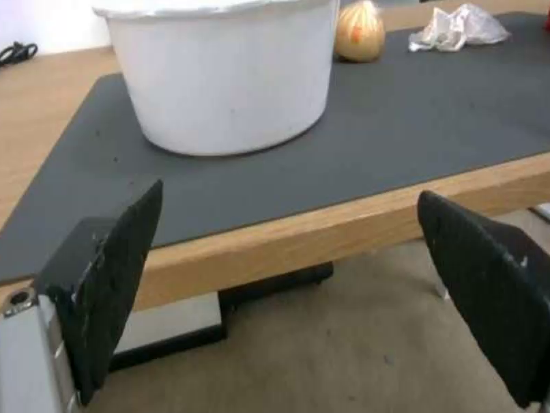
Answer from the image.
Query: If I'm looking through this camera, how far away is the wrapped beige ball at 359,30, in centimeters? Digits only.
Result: 45.4
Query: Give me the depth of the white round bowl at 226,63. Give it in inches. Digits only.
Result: 9.7
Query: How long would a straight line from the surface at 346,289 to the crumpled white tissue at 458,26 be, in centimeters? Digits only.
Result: 91.2
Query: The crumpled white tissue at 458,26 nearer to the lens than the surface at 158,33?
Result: no
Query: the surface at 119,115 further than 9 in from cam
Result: yes
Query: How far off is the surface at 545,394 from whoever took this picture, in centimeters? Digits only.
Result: 7.9
